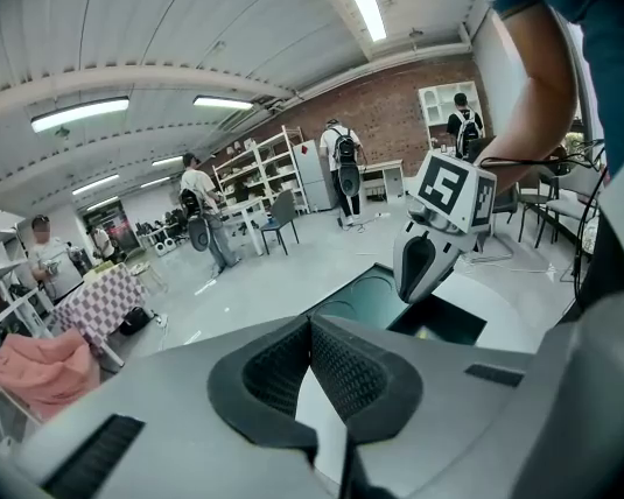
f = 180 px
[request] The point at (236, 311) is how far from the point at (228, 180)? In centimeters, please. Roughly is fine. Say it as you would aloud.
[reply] Six hundred twenty-four centimetres
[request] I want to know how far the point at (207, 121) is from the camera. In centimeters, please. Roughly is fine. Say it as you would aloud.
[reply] Four hundred forty-one centimetres
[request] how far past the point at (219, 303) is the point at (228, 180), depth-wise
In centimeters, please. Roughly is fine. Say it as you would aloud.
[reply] Four hundred fourteen centimetres
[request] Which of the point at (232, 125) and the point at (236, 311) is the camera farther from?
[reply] The point at (232, 125)
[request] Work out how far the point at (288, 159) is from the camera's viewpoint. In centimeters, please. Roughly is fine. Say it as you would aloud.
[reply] Five hundred twenty-nine centimetres
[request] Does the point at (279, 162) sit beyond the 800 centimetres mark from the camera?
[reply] No
